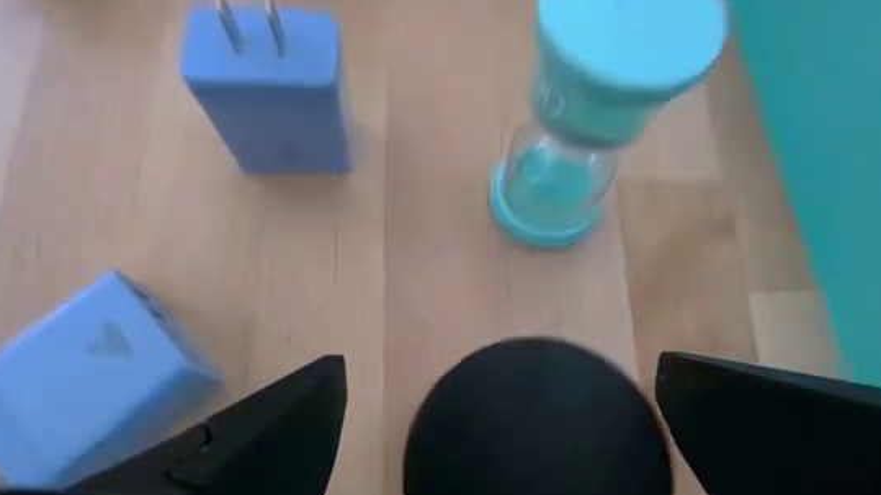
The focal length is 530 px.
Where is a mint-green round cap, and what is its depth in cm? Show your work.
Position in the image: (630, 48)
Edge pixels: (540, 71), (705, 71)
Size in pixels = 705 - 540 = 165 px
Actual size ≈ 3.6 cm
Distance from the camera = focal length * actual size / size in pixels = 530 * 3.6 / 165 = 11.6 cm
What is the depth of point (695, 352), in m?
0.199
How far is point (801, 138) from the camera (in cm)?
20.0
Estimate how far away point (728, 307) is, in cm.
20.5
